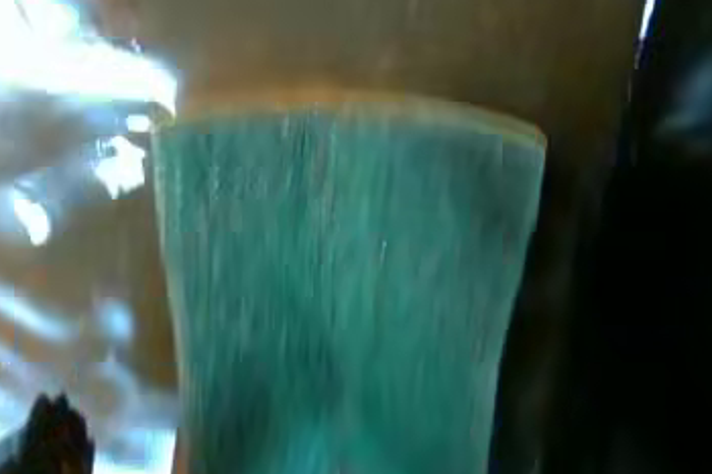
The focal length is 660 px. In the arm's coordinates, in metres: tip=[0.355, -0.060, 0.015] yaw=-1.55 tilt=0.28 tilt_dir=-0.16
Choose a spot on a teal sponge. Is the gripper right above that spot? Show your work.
Teal sponge: at (340, 330)
Spot straight below the gripper: (335, 423)
Gap right in the picture ≈ 0.000 m
Gap up in the picture ≈ 0.015 m
Picture right, in the arm's axes = (cos(yaw), sin(yaw)) = (cos(-1.55), sin(-1.55)) = (0.021, -1.000)
Picture up, in the arm's axes = (-sin(yaw), cos(yaw)) = (1.000, 0.021)
Move = gap right × picture right + gap up × picture up = 0.000 × (0.021, -1.000) + 0.015 × (1.000, 0.021) = (0.015, 0.000) m
Target = tip + move = (0.355, -0.060) + (0.015, 0.000) = (0.370, -0.060) m
Length of the move = √(0.015² + 0.000²) = 0.015 m
Lined up (within 0.02 m)? 0.015 < 0.02, so yes
